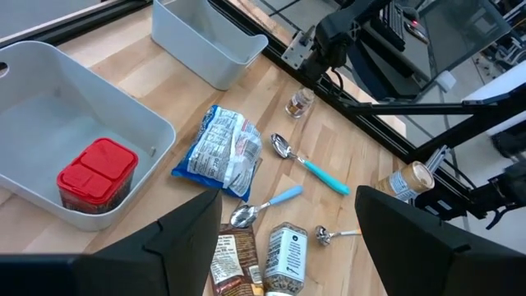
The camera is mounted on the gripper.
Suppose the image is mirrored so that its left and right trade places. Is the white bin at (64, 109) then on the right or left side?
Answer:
right
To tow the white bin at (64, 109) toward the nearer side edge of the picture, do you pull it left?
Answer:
yes
